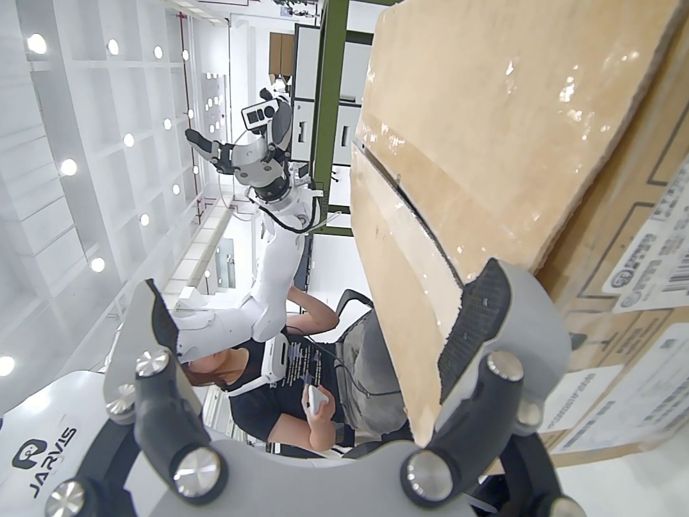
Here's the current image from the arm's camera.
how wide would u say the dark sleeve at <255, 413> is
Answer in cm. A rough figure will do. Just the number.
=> 15
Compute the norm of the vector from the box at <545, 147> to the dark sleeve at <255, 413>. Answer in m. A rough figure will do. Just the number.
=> 0.95
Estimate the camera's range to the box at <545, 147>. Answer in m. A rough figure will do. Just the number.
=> 0.08
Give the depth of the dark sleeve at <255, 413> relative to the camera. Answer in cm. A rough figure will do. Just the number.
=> 87
